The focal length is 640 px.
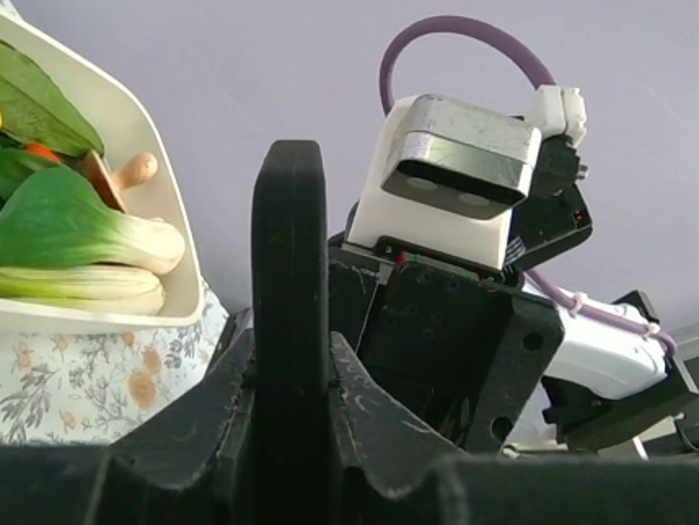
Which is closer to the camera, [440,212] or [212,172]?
[440,212]

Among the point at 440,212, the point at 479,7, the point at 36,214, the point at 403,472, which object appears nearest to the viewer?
the point at 403,472

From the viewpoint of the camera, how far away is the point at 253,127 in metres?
0.794

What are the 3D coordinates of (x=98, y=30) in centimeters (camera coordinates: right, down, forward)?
(-30.4, -28.1, 74.3)

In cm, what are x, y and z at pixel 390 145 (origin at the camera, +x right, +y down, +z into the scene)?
(1.4, -4.1, 22.5)

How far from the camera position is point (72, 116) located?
0.594m

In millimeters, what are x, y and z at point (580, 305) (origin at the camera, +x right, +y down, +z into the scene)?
(159, 30, 451)

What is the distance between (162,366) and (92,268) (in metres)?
0.155

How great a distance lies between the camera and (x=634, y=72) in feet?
2.434

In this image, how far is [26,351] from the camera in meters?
0.493

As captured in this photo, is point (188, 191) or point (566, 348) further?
point (188, 191)

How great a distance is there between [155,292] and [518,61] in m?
0.452

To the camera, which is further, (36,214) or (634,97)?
(634,97)

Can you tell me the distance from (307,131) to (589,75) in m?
0.333

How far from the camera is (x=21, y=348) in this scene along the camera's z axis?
489mm

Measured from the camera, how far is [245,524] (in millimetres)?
90

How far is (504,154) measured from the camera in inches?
7.85

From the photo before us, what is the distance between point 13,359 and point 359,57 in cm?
49.9

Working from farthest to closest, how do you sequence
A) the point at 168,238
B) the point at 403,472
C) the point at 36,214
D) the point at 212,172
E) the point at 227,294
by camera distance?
the point at 227,294
the point at 212,172
the point at 168,238
the point at 36,214
the point at 403,472

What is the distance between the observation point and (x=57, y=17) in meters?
0.737

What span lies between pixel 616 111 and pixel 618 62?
0.057 m

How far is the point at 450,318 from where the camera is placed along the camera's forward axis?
238 millimetres

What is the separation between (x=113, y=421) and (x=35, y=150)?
250 millimetres
